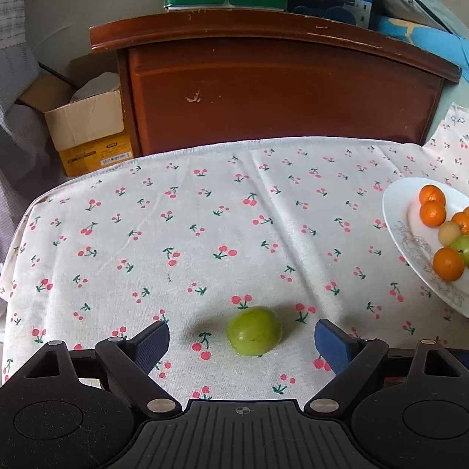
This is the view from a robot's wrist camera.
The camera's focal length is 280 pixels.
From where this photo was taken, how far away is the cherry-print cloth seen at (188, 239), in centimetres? 22.2cm
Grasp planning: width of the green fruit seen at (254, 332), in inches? 1.2in
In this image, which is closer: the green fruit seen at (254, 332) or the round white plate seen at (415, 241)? the green fruit
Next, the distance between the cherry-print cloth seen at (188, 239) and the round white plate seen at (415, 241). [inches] 8.2in
